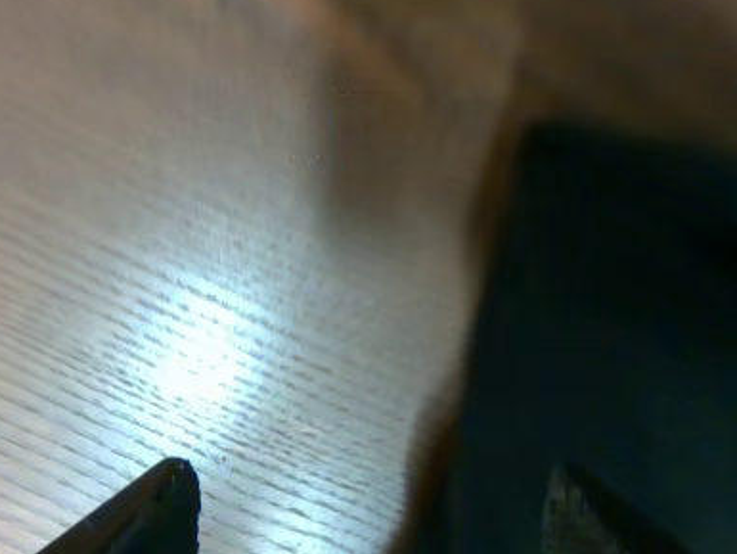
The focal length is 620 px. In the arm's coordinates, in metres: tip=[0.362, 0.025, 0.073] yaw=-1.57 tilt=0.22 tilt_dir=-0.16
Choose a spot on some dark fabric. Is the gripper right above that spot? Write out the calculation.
Dark fabric: pixel (720, 347)
Spot straight below the gripper: (348, 318)
Offset right in the picture ≈ 0.108 m
Offset up in the picture ≈ -0.008 m
Picture right, in the arm's axes = (cos(yaw), sin(yaw)) = (cos(-1.57), sin(-1.57)) = (0.001, -1.000)
Picture up, in the arm's axes = (-sin(yaw), cos(yaw)) = (1.000, 0.001)
Move = offset right × picture right + offset up × picture up = 0.108 × (0.001, -1.000) + (-0.008) × (1.000, 0.001) = (-0.008, -0.108) m
Target = tip + move = (0.362, 0.025) + (-0.008, -0.108) = (0.354, -0.083) m
Distance to move = √((-0.008)² + (-0.108)²) = 0.108 m
Lined up (within 0.02 m)? 0.108 ≥ 0.02, so no
